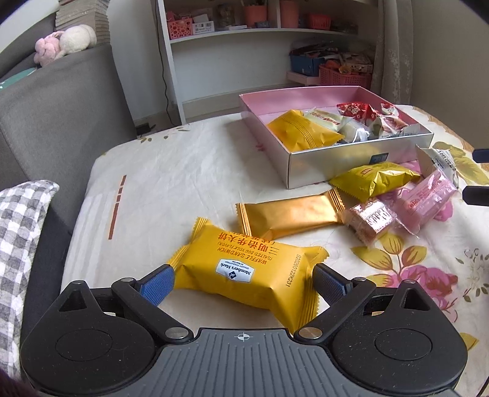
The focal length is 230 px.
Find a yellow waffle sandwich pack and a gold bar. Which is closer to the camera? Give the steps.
Yellow waffle sandwich pack: pixel (247, 271), depth ≈ 13.8 cm
Gold bar: pixel (290, 213), depth ≈ 20.4 cm
Comparison: 13.8 < 20.4
Closer: yellow waffle sandwich pack
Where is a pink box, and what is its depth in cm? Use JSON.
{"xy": [351, 159], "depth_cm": 22.8}
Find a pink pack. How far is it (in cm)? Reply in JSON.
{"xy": [424, 200], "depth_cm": 17.7}
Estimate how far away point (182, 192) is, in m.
0.249
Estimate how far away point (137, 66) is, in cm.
79.3
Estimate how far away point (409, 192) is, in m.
0.189
